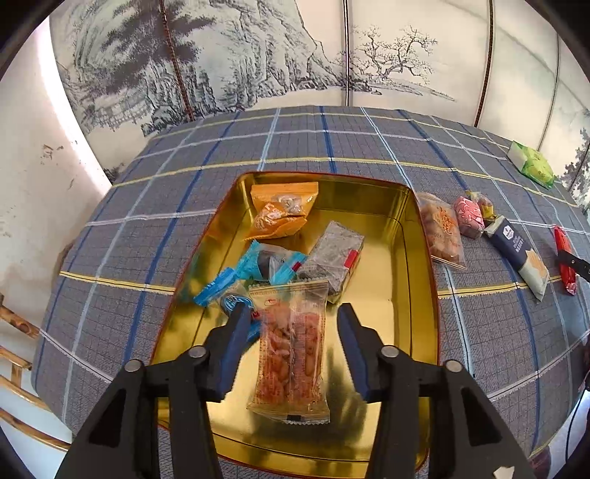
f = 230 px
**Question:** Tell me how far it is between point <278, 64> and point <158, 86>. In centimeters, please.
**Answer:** Around 37.8 centimeters.

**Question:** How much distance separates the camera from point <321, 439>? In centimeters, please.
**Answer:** Around 12.0 centimeters.

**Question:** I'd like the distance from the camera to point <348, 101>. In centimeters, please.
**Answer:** Around 57.7 centimeters.

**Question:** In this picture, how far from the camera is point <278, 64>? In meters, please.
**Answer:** Around 0.482 meters.

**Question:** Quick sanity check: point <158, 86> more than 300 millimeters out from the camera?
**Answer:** Yes.

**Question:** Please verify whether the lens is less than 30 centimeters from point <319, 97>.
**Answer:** No.

